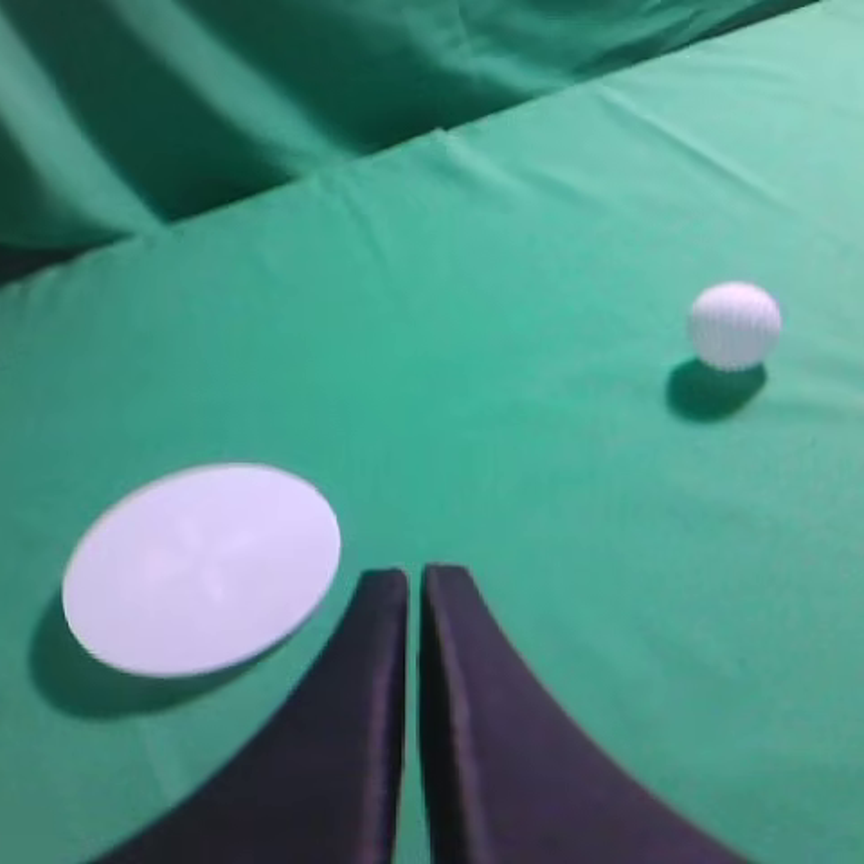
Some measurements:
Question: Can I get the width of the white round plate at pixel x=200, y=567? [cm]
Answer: 11.7 centimeters.

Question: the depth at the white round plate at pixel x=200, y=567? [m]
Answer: 0.383 meters.

